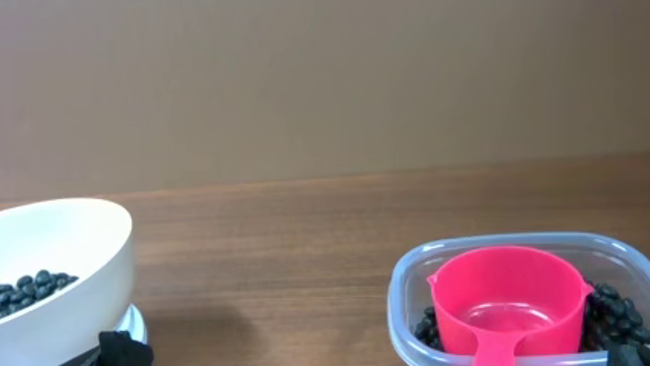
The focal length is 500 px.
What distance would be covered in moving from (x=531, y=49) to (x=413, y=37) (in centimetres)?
13.8

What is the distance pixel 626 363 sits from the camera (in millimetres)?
86

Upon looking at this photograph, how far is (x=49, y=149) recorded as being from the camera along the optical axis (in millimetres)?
673

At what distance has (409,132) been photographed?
61.1 cm

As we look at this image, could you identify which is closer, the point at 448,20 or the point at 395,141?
the point at 448,20

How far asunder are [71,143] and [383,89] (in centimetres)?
40.3

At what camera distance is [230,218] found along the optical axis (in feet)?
1.879

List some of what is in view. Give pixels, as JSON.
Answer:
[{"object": "pink scoop", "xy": [507, 322]}]

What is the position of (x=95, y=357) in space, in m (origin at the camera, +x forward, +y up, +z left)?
(0.089, -0.030, 0.039)

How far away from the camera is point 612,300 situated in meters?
0.291

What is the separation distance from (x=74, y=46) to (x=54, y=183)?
192mm

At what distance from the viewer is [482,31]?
0.549 meters

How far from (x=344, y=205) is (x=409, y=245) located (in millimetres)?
113

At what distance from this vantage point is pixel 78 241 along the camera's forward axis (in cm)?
41.5

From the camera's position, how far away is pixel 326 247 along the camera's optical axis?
490mm

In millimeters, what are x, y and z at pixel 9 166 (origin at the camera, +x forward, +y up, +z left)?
(690, 22, 408)

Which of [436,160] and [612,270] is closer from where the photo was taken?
[612,270]
